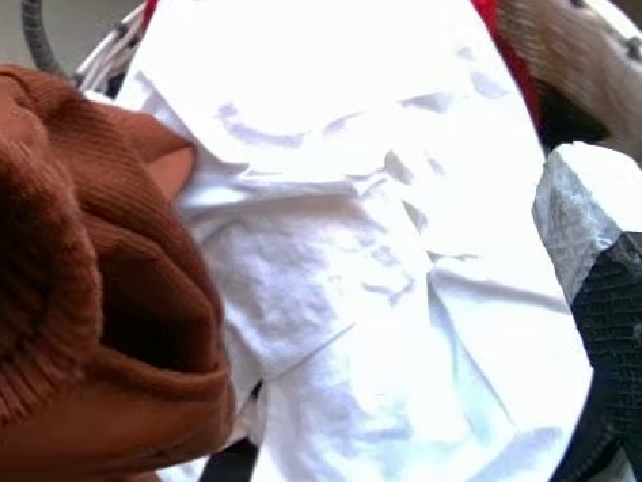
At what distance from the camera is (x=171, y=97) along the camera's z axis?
436 millimetres

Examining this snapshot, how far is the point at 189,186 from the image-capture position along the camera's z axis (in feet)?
1.38

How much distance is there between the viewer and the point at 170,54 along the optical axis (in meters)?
0.44

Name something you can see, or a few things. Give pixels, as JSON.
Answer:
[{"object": "crumpled white cloth", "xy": [356, 249]}]

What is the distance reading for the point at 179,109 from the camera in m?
0.43
